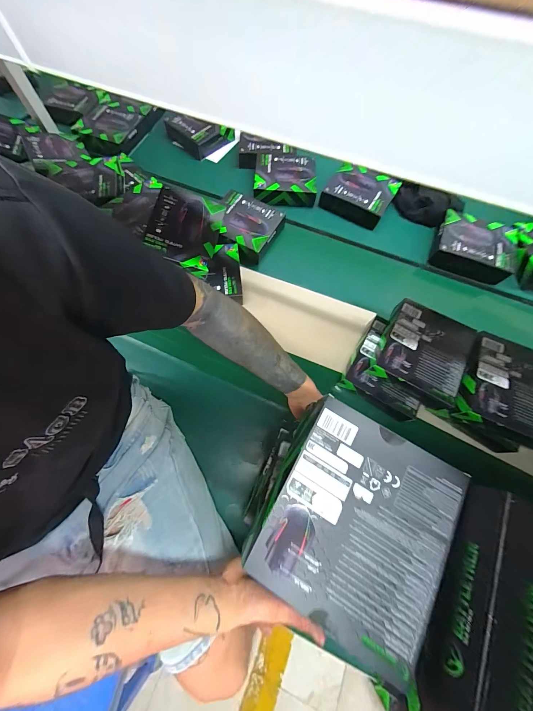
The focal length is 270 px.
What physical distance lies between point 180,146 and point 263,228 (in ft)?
1.511

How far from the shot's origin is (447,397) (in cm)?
54.7

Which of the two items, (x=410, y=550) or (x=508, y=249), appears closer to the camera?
(x=410, y=550)

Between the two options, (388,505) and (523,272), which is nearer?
(388,505)

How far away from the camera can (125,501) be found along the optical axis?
0.425 meters

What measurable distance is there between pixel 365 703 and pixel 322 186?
5.365 ft

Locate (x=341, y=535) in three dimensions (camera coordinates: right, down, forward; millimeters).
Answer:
(69, 166, 283)

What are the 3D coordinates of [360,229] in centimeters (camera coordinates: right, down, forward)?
(26.1, -36.9, 75.7)

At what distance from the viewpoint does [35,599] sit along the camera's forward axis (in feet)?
0.957

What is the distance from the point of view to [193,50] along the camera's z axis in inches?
3.14

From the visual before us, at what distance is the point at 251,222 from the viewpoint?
695 mm

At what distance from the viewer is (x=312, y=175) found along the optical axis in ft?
2.427

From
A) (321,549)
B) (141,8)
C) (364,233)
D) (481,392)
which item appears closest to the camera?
(141,8)

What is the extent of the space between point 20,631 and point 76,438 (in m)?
0.182

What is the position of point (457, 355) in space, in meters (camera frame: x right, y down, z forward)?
(0.377, -0.009, 0.570)

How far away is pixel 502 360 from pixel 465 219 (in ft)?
1.336

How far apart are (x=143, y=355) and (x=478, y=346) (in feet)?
2.343

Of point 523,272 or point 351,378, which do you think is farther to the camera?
point 523,272

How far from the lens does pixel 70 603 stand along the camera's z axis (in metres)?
0.303

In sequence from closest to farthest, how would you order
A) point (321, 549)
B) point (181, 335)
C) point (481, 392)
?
point (321, 549) → point (481, 392) → point (181, 335)

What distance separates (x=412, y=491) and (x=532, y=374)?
18.53 inches

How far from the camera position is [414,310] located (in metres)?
0.592

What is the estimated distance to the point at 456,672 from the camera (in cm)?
23.6
